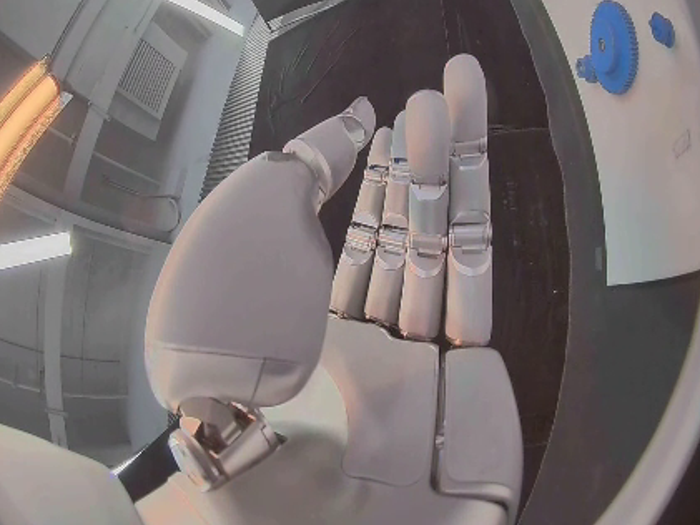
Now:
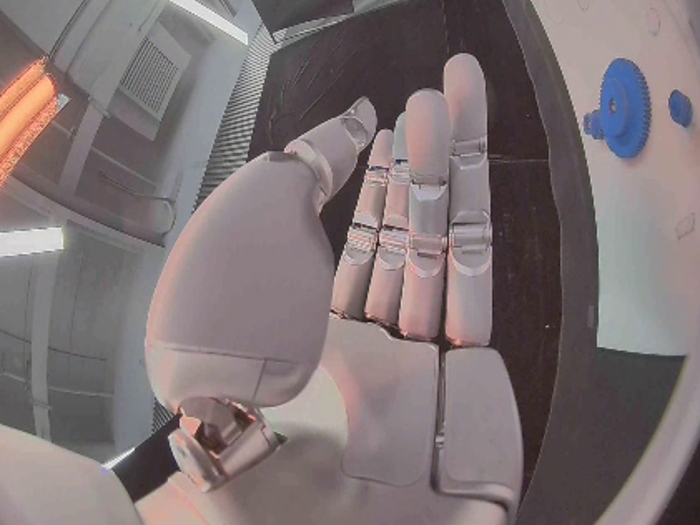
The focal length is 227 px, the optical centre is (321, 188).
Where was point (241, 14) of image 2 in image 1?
[236, 6]
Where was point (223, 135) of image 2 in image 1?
[224, 128]
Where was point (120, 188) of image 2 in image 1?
[124, 190]
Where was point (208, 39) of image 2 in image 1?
[204, 34]
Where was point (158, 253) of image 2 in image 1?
[165, 251]
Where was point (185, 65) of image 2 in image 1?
[182, 62]
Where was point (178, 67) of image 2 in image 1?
[176, 65]
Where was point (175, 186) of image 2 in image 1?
[179, 183]
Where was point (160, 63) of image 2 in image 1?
[157, 63]
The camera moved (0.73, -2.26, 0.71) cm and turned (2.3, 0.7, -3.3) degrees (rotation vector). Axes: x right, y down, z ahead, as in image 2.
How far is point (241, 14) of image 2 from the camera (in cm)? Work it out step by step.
In image 1: (236, 6)
Lens distortion: too large to triangulate
Estimated depth ≈ 211.8 cm
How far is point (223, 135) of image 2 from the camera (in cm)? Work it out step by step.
In image 1: (224, 128)
Lens distortion: too large to triangulate
Estimated depth ≈ 131.9 cm
